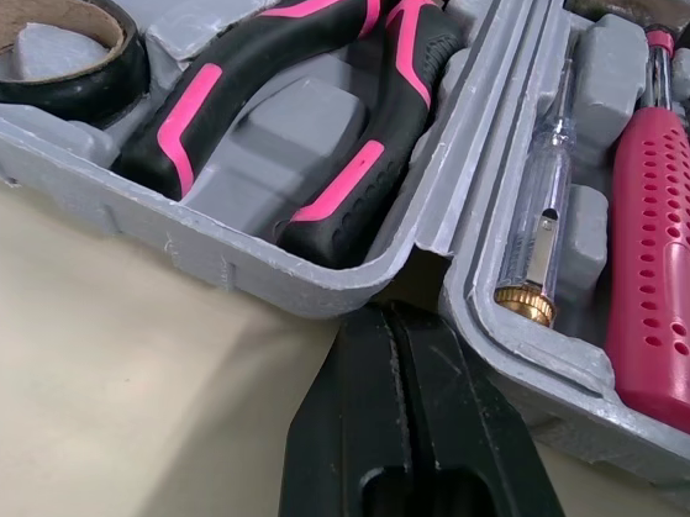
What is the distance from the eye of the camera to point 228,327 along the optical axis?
0.308ft

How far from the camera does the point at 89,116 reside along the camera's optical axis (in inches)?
3.89

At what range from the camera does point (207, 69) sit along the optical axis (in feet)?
0.331

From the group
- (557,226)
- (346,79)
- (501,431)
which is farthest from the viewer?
(346,79)

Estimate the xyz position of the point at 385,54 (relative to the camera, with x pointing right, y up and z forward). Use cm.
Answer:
(1.1, 5.3, 12.8)

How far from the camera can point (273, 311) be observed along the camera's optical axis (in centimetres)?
9.7

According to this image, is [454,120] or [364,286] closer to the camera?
[364,286]

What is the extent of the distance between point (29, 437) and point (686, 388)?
112 millimetres

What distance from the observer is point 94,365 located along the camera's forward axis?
87 millimetres

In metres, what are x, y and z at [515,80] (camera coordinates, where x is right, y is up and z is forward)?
(0.043, 0.045, 0.124)

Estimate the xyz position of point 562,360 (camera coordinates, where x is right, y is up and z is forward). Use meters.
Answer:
(0.037, -0.017, 0.082)

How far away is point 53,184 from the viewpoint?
0.281 ft

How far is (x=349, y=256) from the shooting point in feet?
0.304

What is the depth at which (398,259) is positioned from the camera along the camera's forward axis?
0.084 meters

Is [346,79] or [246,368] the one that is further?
[346,79]

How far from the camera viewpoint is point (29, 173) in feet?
0.284

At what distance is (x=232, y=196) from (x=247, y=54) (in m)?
0.031

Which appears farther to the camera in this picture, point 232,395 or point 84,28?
point 84,28

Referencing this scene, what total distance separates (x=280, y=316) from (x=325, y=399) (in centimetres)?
3.2

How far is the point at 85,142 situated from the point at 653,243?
11.8 cm

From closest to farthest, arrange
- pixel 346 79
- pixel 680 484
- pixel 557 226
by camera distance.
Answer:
pixel 680 484, pixel 557 226, pixel 346 79

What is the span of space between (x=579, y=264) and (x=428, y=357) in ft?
0.176
